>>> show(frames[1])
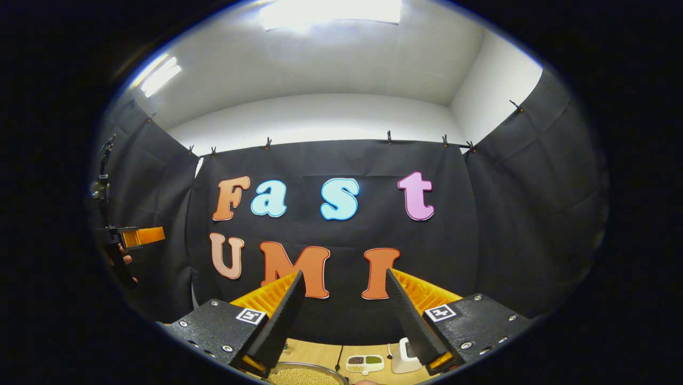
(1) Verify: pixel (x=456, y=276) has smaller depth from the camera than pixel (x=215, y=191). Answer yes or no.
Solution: Yes.
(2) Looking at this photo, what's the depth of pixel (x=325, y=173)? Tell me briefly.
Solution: The camera is 0.898 m from pixel (x=325, y=173).
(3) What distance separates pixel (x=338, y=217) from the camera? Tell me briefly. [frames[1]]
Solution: It's about 0.791 m away.
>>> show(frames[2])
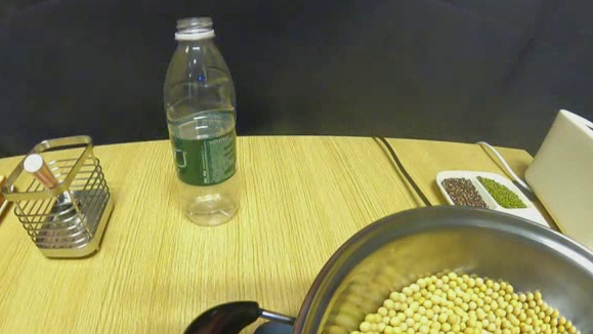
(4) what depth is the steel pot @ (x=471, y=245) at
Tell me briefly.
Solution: I'd say 0.205 m.
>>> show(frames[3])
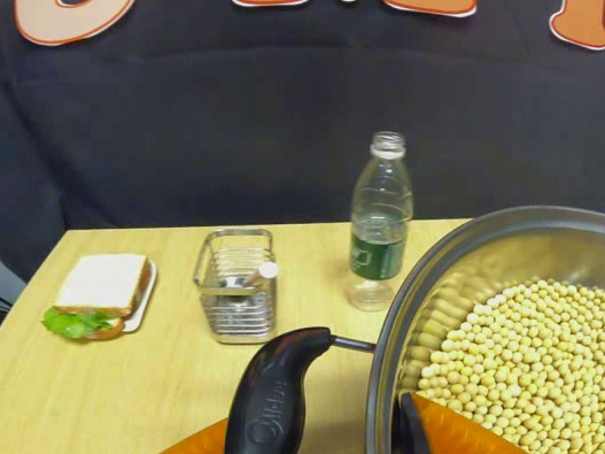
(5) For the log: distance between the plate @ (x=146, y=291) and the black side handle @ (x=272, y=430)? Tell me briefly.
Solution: 0.396 m or so.
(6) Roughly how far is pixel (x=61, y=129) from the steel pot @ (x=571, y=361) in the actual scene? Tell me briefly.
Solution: approx 0.789 m
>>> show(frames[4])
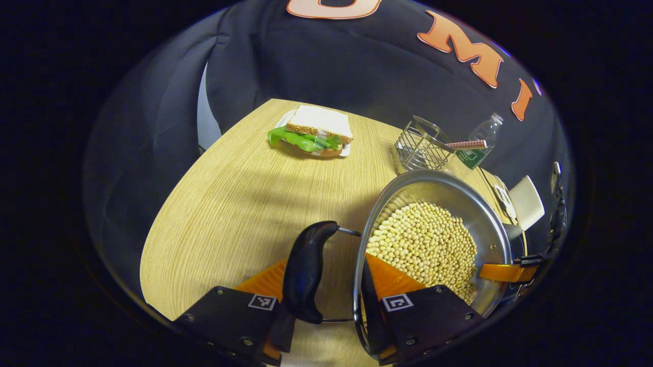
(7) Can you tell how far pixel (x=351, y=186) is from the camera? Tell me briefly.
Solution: Around 0.226 m.
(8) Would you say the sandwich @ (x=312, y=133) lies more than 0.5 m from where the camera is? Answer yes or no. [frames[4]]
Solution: No.
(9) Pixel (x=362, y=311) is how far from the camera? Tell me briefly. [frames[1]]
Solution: 0.610 m from the camera.
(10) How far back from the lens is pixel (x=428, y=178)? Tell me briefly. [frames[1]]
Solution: 0.834 m, roughly.
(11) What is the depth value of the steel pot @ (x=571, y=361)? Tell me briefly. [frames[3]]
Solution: About 0.157 m from the camera.
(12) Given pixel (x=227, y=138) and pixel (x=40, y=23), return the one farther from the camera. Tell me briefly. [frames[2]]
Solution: Pixel (x=40, y=23), by depth.
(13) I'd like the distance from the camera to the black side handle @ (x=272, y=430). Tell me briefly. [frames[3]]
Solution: 0.092 m.
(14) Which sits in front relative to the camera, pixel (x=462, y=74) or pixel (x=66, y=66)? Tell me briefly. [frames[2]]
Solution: It's pixel (x=66, y=66).
